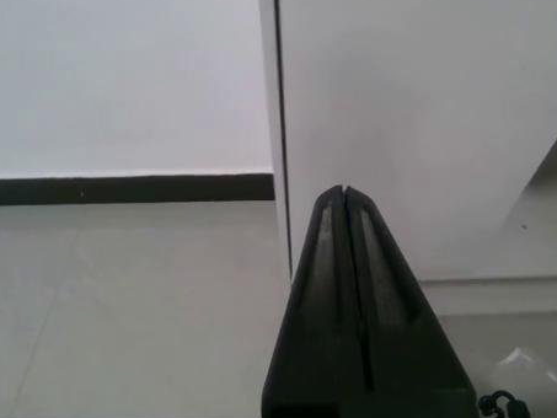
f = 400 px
Depth reading at the point at x=456, y=182? Tell me briefly.
Close to 32.3 centimetres.
How far from the camera would you say the point at x=17, y=54 is? Tell me briefly.
Looks like 50.1 centimetres.
Range to the point at x=437, y=97? Answer in a sentence.
Its depth is about 26.0 centimetres.
Give the depth of the point at x=428, y=134 relative to the camera. Tell me briefly.
Approximately 28.4 centimetres.
Next, the distance between the point at x=233, y=171 and the point at x=437, y=97. Tell me briefly.
About 40.6 centimetres.
